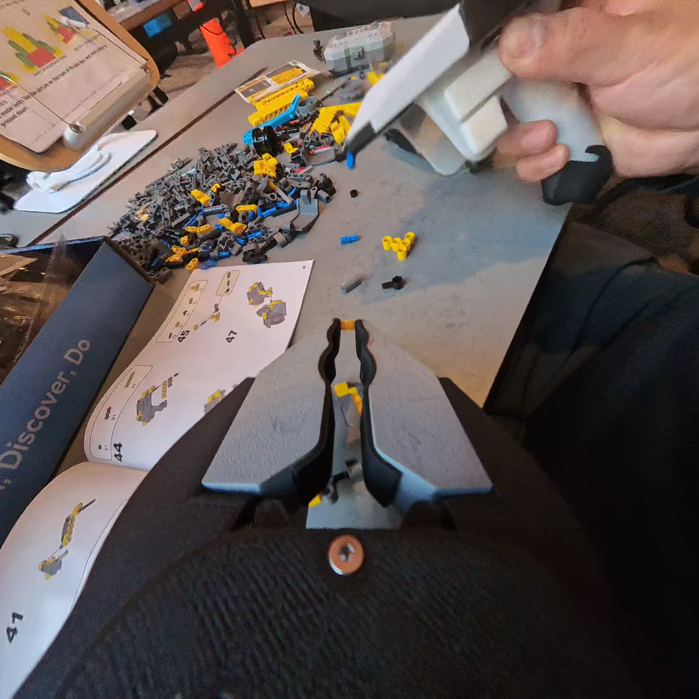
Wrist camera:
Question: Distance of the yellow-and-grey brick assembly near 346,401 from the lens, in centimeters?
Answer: Approximately 16.7 centimeters.

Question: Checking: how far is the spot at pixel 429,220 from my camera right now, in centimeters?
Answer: The spot at pixel 429,220 sits about 24.9 centimeters away.

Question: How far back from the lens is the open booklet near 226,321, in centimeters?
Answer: Approximately 23.9 centimeters.

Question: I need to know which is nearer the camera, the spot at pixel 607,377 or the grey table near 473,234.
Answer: The nearer one is the spot at pixel 607,377.

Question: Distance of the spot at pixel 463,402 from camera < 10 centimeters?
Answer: Yes

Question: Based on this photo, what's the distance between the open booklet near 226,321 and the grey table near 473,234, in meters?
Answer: Close to 0.208 meters.

